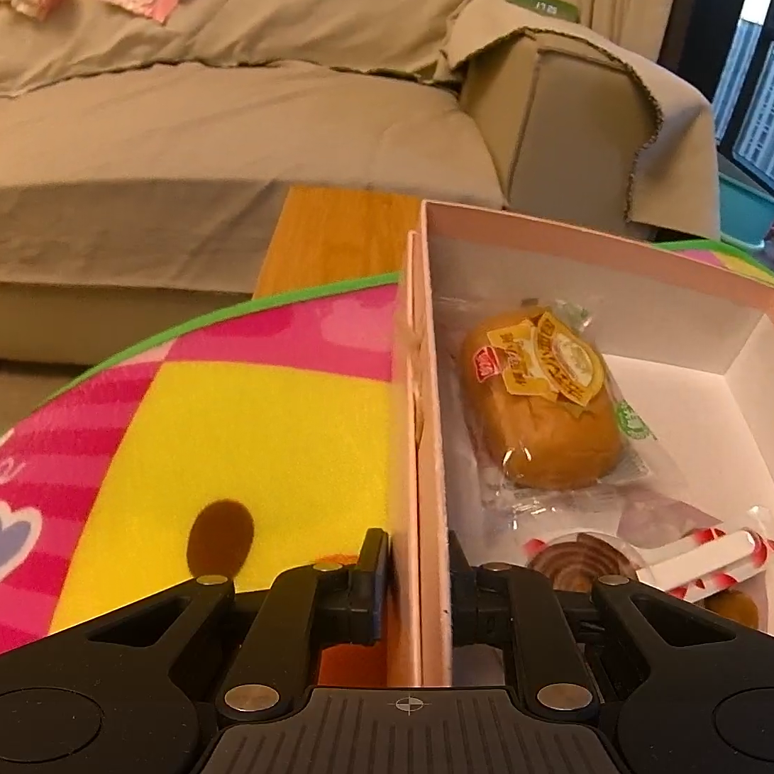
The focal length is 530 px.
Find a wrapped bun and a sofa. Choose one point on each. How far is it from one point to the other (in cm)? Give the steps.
Wrapped bun: at (540, 407), depth ≈ 18.1 cm
Sofa: at (192, 123), depth ≈ 61.7 cm
Offset across the image ≈ 53.4 cm
Depth offset = 61.7 - 18.1 = 43.6 cm
Total distance = sqrt(offset across the image^2 + depth offset^2) = sqrt(53.4^2 + 43.6^2) = 68.9 cm
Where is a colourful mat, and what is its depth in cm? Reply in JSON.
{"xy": [264, 430], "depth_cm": 19.6}
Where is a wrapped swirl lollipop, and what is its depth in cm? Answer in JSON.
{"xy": [583, 561], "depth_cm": 16.0}
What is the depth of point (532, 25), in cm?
54.6
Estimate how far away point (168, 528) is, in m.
0.16
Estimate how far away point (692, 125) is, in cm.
52.7
